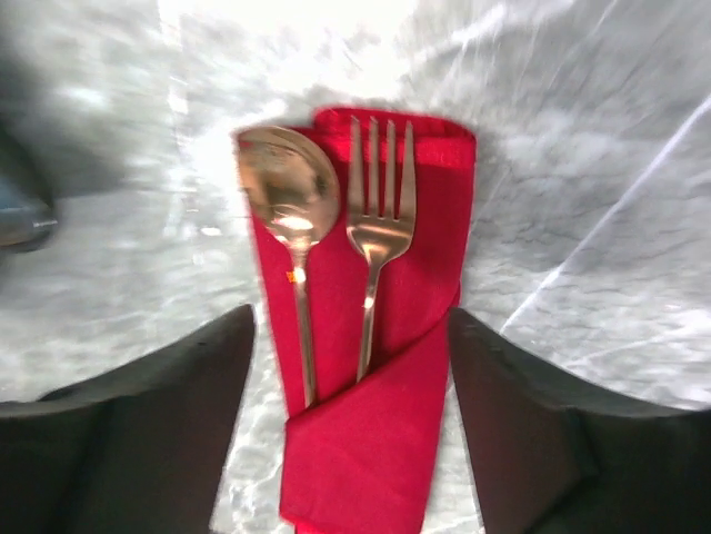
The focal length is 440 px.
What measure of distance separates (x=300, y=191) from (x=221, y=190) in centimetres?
5.1

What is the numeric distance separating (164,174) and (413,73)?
115 millimetres

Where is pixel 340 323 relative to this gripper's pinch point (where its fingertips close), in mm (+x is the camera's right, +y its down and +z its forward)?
(-5, 8, 47)

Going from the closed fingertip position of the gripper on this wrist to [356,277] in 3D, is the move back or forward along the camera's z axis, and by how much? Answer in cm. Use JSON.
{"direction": "forward", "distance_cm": 3.3}

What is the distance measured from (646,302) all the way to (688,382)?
50 millimetres

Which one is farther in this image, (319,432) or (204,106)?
(319,432)

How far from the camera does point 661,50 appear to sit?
140mm

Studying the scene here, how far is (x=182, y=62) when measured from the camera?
0.167 m

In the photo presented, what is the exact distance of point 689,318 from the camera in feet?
0.596

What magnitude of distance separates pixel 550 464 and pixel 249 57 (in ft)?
0.527

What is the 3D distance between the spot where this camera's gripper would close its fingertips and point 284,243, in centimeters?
4.9

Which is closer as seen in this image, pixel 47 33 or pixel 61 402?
pixel 61 402

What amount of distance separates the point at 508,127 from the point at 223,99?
110mm

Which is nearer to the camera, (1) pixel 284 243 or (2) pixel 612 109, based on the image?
(2) pixel 612 109

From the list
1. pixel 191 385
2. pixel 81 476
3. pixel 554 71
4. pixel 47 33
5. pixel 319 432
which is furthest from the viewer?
pixel 319 432

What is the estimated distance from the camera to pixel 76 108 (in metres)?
0.184

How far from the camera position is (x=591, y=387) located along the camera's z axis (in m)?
0.082

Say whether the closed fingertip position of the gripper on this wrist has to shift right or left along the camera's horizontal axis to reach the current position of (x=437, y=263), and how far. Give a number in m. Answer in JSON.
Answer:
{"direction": "right", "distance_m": 0.034}

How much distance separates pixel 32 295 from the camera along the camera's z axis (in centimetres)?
24.1

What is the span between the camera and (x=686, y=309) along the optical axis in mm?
180

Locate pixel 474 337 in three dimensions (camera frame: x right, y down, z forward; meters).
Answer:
(0.029, 0.019, 0.116)

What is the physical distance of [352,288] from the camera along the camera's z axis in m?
0.185

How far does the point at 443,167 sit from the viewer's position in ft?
0.496

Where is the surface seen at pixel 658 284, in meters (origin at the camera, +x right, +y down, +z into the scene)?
(0.120, 0.008, 0.177)

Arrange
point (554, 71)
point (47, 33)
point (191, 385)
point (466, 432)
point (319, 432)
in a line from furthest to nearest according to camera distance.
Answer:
1. point (319, 432)
2. point (47, 33)
3. point (554, 71)
4. point (466, 432)
5. point (191, 385)

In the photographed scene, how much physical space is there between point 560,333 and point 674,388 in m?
0.061

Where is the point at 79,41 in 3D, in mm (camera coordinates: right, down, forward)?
(-112, -88, 170)
